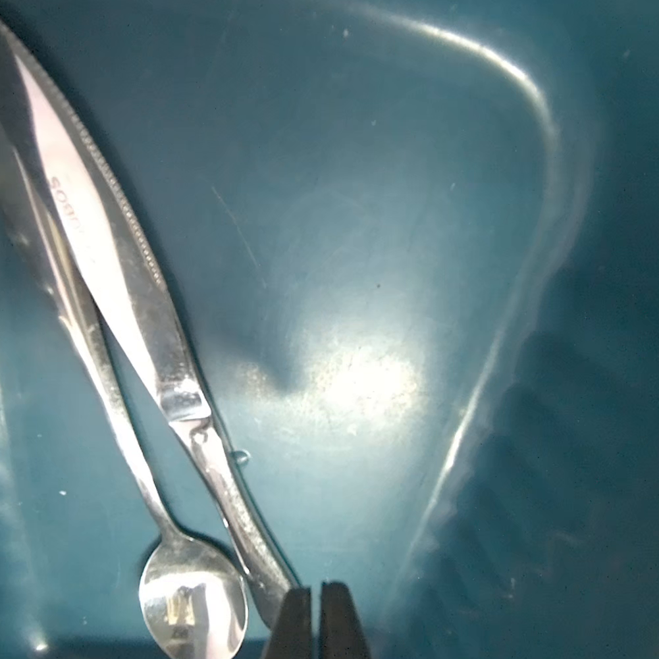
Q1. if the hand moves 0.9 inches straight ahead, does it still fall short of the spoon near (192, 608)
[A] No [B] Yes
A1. [B]

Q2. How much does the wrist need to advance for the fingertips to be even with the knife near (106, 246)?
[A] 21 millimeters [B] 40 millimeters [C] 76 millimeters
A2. [B]

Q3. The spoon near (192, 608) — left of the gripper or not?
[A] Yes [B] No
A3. [A]

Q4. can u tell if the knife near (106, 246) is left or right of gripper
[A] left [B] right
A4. [A]

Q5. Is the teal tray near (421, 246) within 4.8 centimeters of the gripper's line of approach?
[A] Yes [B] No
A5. [B]

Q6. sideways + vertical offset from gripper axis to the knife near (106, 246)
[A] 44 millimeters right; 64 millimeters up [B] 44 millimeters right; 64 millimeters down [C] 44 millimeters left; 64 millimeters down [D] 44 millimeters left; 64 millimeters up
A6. [D]

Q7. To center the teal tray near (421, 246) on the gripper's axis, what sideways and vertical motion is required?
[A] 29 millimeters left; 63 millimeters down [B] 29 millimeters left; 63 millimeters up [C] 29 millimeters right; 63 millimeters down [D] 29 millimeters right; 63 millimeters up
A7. [D]

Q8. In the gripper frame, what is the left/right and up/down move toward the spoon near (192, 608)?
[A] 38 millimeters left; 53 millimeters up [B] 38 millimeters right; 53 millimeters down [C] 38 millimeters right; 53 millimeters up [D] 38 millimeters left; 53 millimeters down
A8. [D]

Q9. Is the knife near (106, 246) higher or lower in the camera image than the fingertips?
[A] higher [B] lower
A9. [A]

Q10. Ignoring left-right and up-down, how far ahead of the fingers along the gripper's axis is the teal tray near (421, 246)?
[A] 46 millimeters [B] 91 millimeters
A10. [A]

